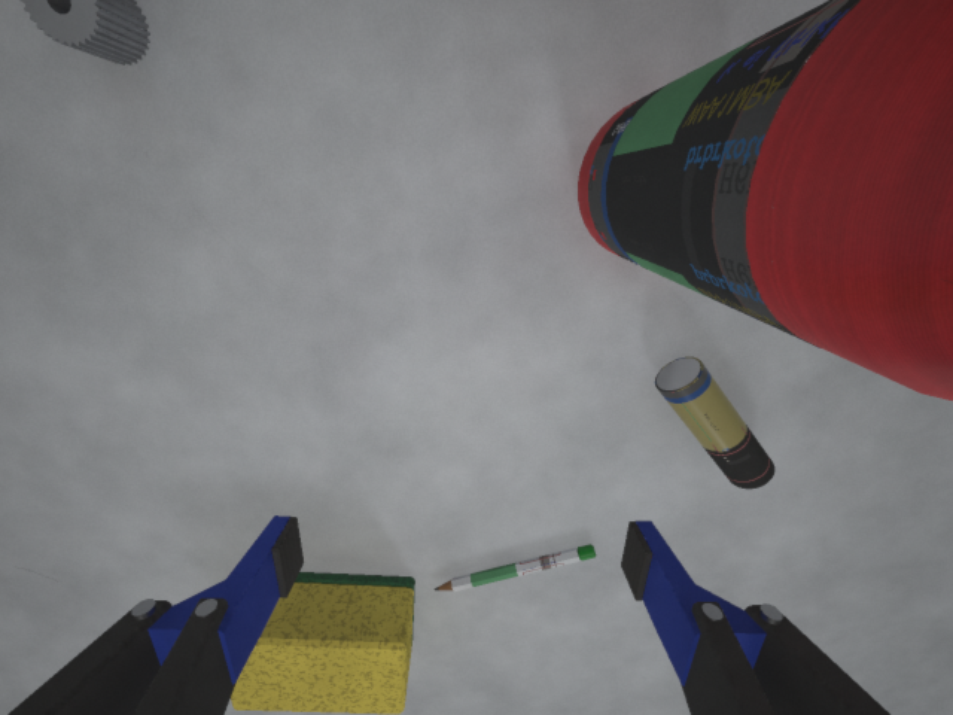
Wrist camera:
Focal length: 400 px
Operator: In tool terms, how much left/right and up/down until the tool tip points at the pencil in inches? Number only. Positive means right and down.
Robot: [1.1, 3.3]
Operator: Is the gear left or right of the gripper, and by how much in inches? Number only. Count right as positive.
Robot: -4.1
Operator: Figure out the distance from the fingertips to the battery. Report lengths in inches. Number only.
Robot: 4.6
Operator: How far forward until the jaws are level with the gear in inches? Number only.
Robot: 1.4
